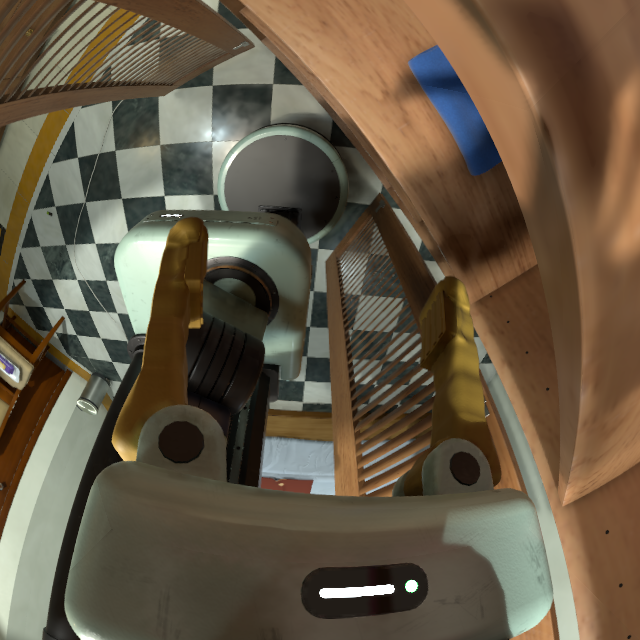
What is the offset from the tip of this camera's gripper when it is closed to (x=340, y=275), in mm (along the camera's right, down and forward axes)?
(67, -127, 889)

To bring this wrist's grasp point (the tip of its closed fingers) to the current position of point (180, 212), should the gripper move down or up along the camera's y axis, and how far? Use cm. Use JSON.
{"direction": "up", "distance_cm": 11.3}

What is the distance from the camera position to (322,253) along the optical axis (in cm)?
127.0

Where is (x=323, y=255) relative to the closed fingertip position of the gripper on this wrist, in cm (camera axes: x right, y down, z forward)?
(1.3, -24.9, 114.2)

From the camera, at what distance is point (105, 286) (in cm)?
134.0

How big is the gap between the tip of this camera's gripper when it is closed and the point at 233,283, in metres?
0.244

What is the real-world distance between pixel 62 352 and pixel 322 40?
2401 millimetres

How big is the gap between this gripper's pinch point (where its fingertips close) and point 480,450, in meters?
0.095

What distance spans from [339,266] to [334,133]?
1.587ft

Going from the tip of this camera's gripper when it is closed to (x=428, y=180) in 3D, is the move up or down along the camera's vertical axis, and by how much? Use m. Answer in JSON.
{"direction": "up", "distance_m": 0.153}

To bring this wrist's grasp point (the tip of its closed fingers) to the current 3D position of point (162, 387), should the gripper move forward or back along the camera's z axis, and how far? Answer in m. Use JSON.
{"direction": "back", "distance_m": 0.071}

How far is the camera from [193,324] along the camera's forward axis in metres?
0.103

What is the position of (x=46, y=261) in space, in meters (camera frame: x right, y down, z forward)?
(-1.507, -0.322, 1.212)

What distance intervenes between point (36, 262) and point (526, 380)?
210.4 centimetres

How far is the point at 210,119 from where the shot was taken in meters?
0.897

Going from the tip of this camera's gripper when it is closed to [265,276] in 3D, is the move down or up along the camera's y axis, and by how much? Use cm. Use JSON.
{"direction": "up", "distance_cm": 2.8}

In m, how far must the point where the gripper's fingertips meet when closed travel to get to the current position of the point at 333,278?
0.913

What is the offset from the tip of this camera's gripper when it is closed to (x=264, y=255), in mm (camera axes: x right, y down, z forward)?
(-62, -49, 197)

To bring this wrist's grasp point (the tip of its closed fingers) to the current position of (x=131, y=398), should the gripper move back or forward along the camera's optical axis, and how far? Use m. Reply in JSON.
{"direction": "back", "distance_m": 0.076}

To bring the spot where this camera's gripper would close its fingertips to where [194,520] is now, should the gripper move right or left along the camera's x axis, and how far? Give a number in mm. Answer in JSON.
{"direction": "left", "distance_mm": 19}
